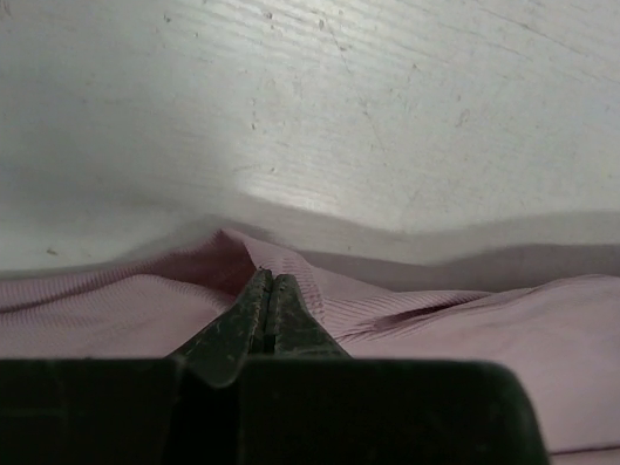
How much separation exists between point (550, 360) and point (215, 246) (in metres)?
0.22

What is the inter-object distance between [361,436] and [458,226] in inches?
7.88

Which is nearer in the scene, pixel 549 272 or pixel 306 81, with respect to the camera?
pixel 306 81

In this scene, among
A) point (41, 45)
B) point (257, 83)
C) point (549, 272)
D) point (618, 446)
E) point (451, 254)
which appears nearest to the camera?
point (41, 45)

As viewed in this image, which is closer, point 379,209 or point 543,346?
point 379,209

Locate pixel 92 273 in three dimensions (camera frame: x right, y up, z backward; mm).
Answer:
(-84, -16, -173)

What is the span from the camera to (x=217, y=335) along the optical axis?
92 mm

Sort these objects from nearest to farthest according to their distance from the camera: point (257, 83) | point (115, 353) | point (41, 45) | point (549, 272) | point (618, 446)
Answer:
1. point (41, 45)
2. point (257, 83)
3. point (115, 353)
4. point (549, 272)
5. point (618, 446)

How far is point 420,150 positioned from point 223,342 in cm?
13.6

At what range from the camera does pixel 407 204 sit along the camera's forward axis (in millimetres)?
205

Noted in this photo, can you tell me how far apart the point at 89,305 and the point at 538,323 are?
9.02 inches

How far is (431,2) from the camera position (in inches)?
6.66

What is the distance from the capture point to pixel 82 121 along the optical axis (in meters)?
0.15

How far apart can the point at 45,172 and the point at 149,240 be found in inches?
1.70

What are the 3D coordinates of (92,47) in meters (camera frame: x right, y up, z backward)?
(-0.069, 0.058, -0.142)

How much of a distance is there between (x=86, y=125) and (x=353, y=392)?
0.15 meters

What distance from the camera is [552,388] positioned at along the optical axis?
297mm

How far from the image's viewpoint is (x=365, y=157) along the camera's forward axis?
18.8 cm

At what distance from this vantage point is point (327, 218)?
19.6 centimetres

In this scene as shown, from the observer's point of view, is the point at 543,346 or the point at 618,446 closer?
the point at 543,346

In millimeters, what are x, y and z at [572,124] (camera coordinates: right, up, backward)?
(120, 49, -214)

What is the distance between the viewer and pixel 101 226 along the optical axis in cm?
16.7

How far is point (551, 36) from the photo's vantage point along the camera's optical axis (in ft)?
0.62
